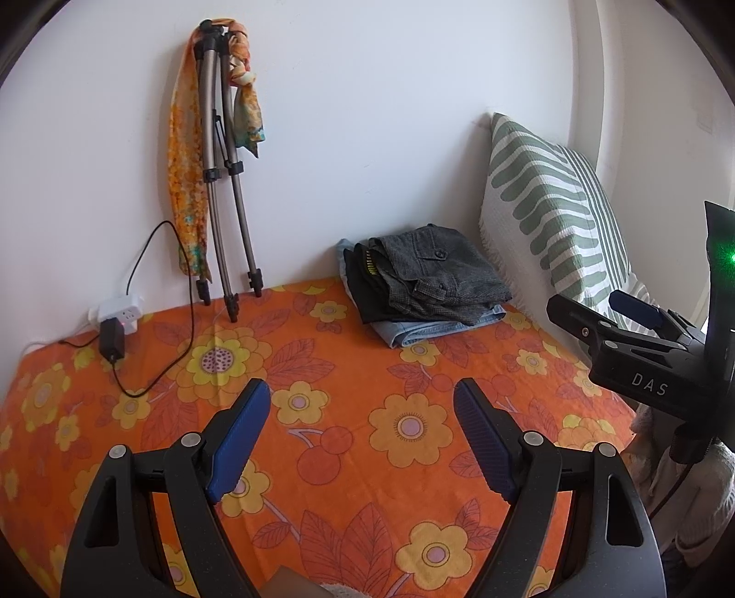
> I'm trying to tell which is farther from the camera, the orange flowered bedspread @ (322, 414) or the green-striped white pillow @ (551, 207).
the green-striped white pillow
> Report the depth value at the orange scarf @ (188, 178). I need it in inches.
13.6 inches
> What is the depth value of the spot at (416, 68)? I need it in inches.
16.5 inches
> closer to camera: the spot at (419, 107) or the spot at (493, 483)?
the spot at (493, 483)
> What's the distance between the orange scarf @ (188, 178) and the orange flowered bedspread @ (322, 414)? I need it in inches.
15.6 inches
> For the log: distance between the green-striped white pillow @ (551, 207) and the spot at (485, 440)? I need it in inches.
23.4 inches
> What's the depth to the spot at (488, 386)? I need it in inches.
14.6 inches
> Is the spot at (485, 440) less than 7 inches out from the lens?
yes
